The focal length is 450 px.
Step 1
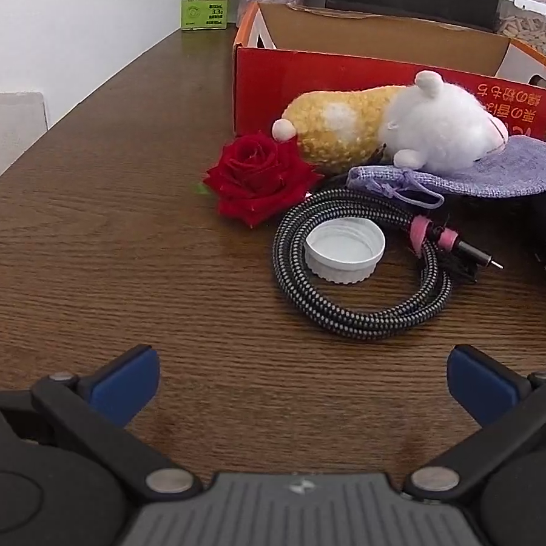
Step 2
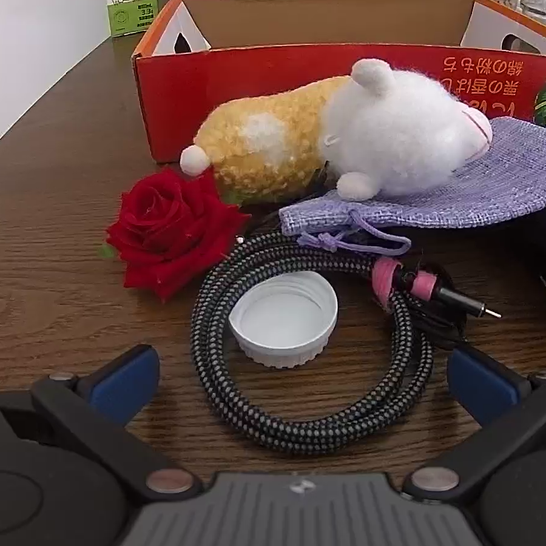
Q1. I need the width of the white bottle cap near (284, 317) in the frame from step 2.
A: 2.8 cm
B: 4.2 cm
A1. B

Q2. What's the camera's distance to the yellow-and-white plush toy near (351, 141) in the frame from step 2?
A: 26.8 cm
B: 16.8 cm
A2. B

